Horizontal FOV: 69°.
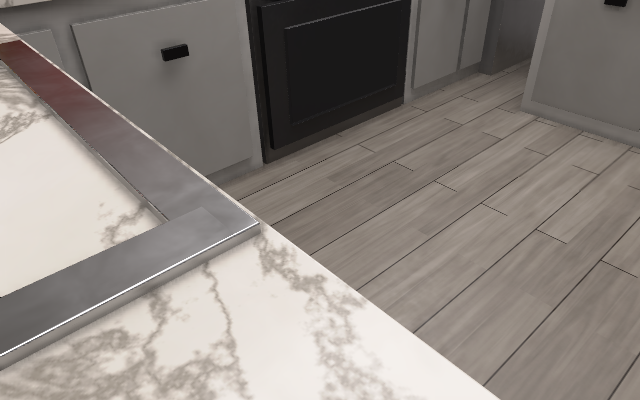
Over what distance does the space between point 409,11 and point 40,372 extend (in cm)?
249.9

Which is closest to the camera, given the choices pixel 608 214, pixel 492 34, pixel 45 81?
pixel 45 81

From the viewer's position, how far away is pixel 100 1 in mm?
1484

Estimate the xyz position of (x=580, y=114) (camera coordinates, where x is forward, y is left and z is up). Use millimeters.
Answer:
(2427, -1352, 444)

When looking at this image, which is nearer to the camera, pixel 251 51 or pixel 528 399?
pixel 528 399

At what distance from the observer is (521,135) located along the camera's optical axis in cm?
243.2

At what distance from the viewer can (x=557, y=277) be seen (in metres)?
1.58

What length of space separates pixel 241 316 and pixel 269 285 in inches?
1.17

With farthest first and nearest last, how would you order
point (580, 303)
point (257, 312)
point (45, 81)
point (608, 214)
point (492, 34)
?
point (492, 34), point (608, 214), point (580, 303), point (45, 81), point (257, 312)

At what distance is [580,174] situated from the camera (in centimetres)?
210.9

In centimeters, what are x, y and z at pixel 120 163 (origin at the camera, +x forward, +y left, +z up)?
(42.3, 18.0, 3.3)

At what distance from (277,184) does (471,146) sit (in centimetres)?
100.3

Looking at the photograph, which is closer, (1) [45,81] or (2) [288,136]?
(1) [45,81]

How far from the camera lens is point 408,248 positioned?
1725mm

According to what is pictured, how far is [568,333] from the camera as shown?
1.39 m

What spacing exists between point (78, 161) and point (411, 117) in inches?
92.91

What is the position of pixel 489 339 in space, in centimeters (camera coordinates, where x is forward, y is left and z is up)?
(138.2, -50.1, -41.2)

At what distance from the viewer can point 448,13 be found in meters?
2.67

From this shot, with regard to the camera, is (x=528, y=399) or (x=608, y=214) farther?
(x=608, y=214)

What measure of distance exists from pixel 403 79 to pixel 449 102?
363mm

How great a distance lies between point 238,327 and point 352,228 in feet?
5.13

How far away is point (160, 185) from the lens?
391 mm

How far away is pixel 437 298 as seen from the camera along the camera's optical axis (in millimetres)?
1519
